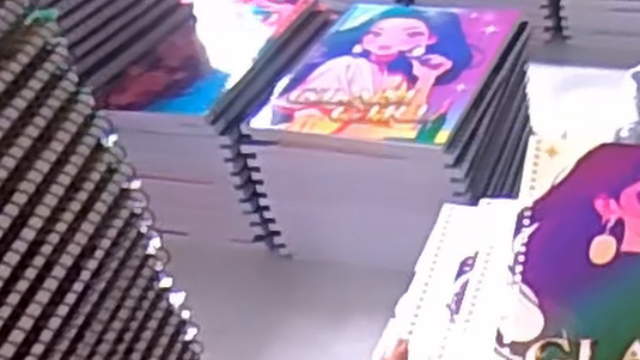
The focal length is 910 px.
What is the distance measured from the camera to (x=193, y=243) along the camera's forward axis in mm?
731

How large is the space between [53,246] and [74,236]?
0.01 m

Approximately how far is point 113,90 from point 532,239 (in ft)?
1.19

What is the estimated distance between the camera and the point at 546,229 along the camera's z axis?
0.47m

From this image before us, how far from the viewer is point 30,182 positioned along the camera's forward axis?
1.122 ft

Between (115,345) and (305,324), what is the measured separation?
10.38 inches

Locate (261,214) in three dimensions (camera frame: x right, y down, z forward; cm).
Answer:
(-4.1, 2.5, 68.7)

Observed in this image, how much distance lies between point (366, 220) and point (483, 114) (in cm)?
11.1

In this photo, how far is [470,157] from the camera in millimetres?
606

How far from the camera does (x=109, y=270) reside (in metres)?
0.39

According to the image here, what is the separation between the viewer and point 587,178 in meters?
0.49

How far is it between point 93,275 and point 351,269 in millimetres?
317

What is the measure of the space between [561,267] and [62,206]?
239 millimetres

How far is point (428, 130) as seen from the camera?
1.942 ft

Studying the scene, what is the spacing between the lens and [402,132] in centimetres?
59.6

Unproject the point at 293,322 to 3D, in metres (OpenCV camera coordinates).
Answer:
(-0.016, 0.099, 0.650)

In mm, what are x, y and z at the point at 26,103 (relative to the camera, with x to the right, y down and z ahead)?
(-100, -27, 343)

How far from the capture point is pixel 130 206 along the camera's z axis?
40.6cm

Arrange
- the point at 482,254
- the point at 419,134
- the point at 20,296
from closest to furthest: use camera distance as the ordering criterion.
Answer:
1. the point at 20,296
2. the point at 482,254
3. the point at 419,134

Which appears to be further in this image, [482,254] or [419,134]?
[419,134]

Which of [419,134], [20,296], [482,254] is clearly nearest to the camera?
[20,296]

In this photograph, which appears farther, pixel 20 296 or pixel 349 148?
pixel 349 148
